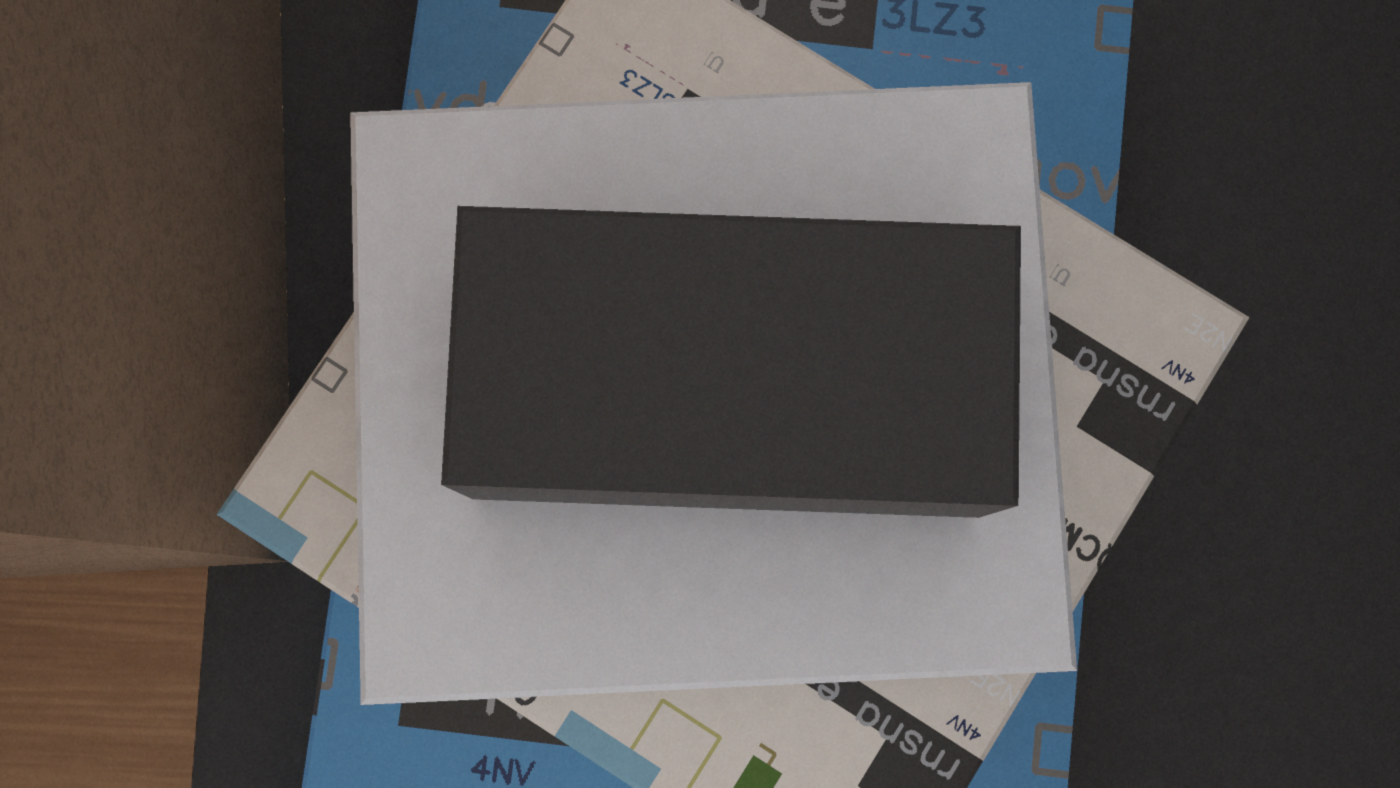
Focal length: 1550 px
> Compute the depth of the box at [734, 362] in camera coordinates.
~168 millimeters.
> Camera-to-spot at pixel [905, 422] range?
~167 millimeters.
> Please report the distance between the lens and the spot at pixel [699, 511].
~191 millimeters.
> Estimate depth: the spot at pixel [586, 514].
~191 millimeters.
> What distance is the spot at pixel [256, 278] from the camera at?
~287 millimeters.
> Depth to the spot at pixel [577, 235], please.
~170 millimeters.
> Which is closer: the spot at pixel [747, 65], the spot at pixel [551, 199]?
The spot at pixel [551, 199].
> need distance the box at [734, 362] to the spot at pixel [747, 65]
~77 millimeters.
